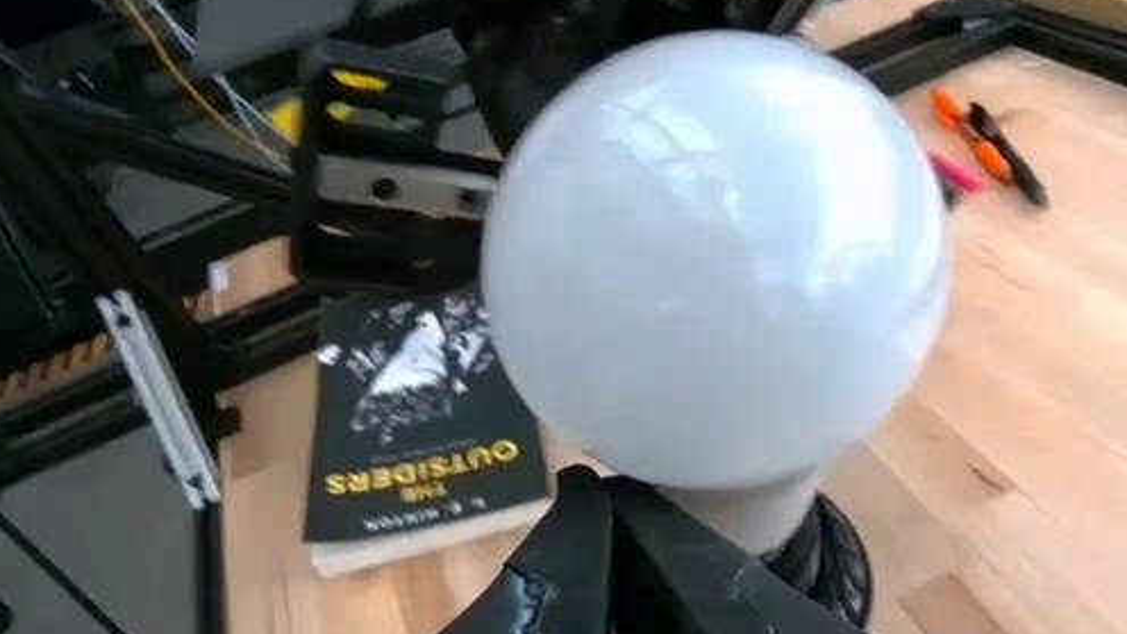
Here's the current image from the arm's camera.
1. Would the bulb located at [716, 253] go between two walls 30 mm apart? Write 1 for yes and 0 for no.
0
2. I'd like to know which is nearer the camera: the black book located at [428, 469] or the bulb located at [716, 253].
The bulb.
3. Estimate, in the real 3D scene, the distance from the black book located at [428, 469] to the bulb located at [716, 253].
Looks like 364 mm.
